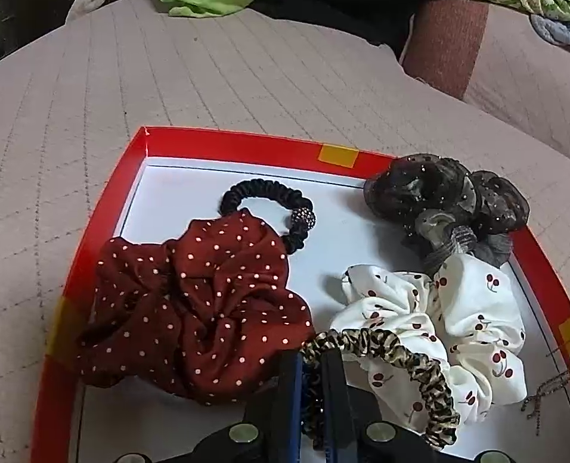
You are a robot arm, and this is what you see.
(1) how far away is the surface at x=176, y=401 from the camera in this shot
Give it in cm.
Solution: About 12.5 cm.
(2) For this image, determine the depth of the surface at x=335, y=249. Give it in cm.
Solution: It's 19.7 cm away.
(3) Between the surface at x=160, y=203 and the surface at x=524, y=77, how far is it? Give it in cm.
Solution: The distance is about 55.2 cm.
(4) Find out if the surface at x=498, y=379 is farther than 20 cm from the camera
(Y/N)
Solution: N.
